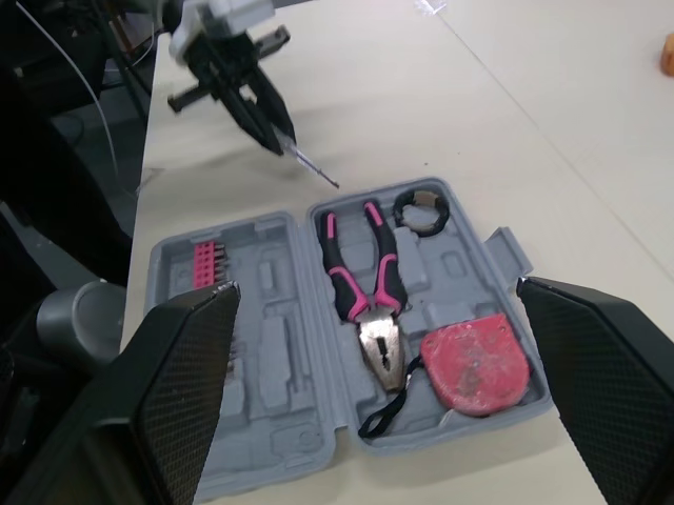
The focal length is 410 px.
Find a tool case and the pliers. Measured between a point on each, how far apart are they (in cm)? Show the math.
Tool case: pixel (300, 383), depth ≈ 25.7 cm
Pliers: pixel (377, 328), depth ≈ 26.9 cm
Offset in the image plane ≈ 5.9 cm
Depth offset = 26.9 - 25.7 = 1.2 cm
Total distance = √(offset in the image plane² + depth offset²) = √(5.9² + 1.2²) = 6.0 cm
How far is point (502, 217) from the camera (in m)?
0.333
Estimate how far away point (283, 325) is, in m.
0.280
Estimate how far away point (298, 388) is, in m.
0.255
